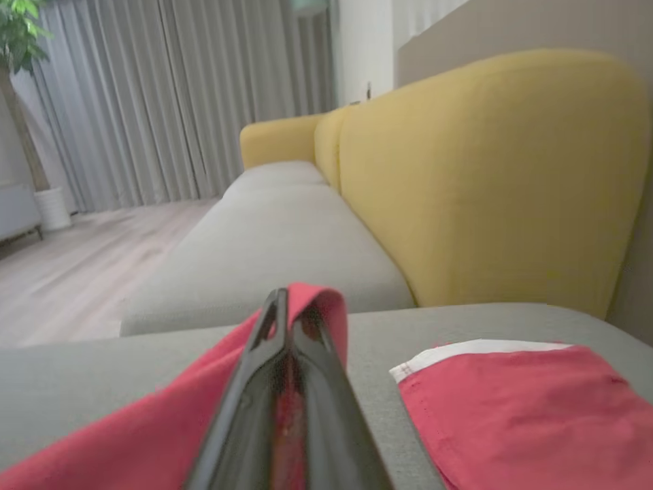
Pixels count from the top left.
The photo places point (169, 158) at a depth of 3.46 m.
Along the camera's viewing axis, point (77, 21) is 2.99 m out.
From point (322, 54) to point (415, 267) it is 3.35 m.
